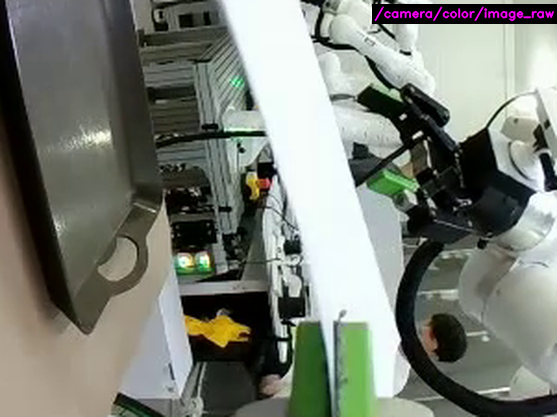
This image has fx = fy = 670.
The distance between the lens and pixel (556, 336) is 0.59m.
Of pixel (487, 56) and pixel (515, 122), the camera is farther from pixel (487, 56).
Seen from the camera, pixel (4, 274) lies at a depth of 0.46m.
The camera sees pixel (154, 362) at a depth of 2.14m.
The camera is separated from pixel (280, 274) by 2.50m.
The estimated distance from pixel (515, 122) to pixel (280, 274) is 1.95m.
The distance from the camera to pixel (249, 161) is 2.29m.
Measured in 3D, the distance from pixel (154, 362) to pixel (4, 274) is 1.76m.
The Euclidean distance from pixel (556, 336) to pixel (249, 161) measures 1.76m.
